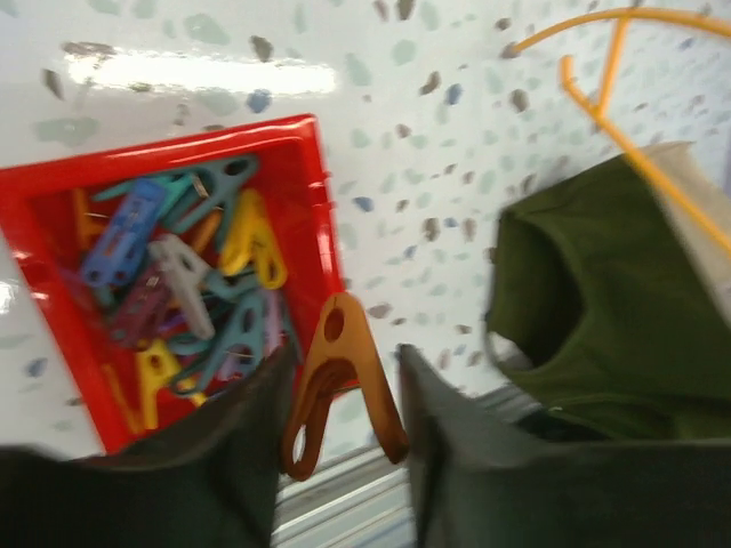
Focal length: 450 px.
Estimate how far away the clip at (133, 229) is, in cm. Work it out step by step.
Real size: about 5.4 cm
Opposite edges: (96, 287), (160, 188)
Size in the image = sqrt((160 - 96)^2 + (287 - 188)^2) = 118 px
Depth = focal length * real size / size in the image = 450 * 5.4 / 118 = 20.6 cm
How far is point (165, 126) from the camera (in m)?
0.230
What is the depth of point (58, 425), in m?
0.238
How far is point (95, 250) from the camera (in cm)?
20.0
